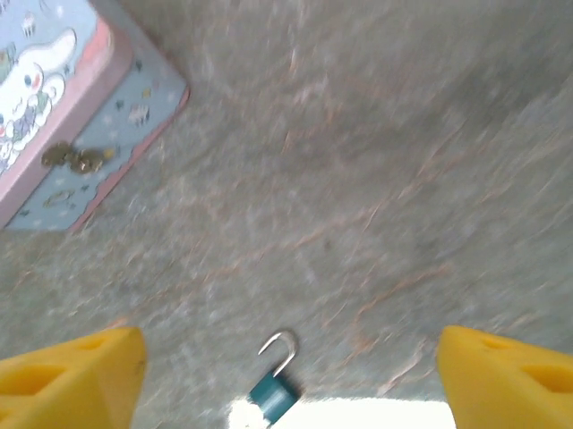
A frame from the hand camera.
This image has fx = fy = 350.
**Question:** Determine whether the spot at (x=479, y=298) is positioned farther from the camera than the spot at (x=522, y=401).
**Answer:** yes

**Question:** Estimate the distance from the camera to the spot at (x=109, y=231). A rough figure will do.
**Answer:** 292mm

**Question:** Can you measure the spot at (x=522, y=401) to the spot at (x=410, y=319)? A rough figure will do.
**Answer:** 143mm

